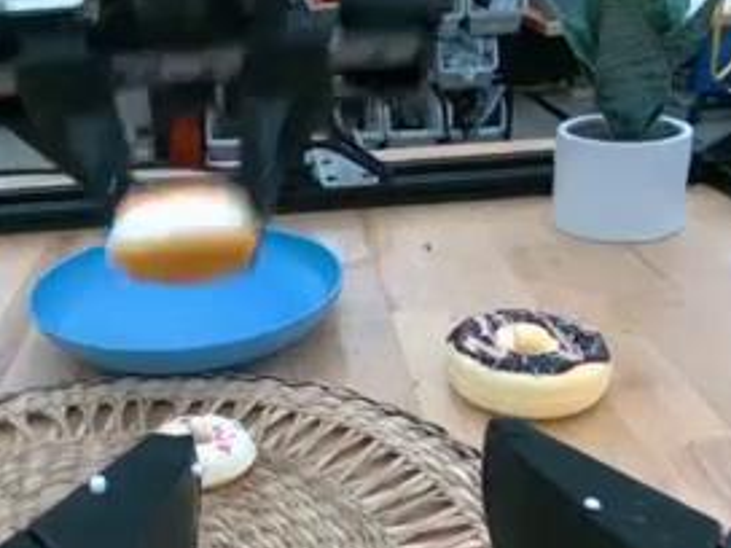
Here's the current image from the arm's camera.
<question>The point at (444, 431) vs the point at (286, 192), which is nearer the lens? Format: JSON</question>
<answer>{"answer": "point at (444, 431)"}</answer>
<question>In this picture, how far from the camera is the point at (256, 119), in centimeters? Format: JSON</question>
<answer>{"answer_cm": 28.0}</answer>
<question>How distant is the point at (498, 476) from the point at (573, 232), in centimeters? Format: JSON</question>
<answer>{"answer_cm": 60.0}</answer>
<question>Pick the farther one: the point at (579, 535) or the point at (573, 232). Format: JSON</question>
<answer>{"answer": "point at (573, 232)"}</answer>
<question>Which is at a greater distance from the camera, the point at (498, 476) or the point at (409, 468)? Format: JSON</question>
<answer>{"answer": "point at (409, 468)"}</answer>
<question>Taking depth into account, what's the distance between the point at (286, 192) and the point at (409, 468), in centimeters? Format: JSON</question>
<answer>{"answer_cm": 40.2}</answer>
